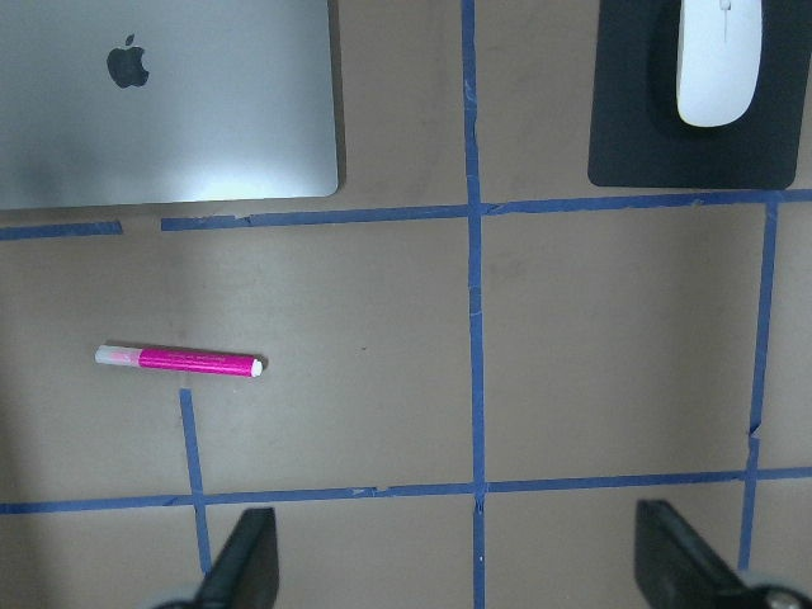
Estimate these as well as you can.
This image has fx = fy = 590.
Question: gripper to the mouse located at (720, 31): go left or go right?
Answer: Right.

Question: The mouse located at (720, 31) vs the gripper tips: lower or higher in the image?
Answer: Higher.

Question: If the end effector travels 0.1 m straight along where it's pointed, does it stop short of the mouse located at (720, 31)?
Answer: Yes.

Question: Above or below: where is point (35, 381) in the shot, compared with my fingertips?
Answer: Above.

